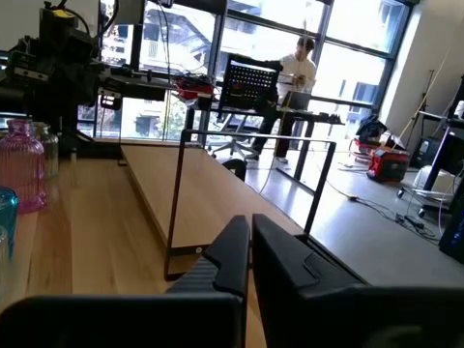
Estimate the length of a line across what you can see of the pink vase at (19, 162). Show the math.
Actual size ≈ 13.1 cm
Edges: (17, 119), (22, 213)
Apparent size = √((22 - 17)² + (213 - 119)²) = 94 px
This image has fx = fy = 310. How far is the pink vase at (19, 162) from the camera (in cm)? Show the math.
Distance from the camera = focal length × actual size / apparent size = 310 × 13.1 / 94 = 43.2 cm
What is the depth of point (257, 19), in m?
3.789
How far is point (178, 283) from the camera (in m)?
0.061
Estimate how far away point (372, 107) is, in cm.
488.6
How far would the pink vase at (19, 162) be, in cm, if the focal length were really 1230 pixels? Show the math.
Distance from the camera = focal length × actual size / apparent size = 1230 × 13.1 / 94 = 171.4 cm
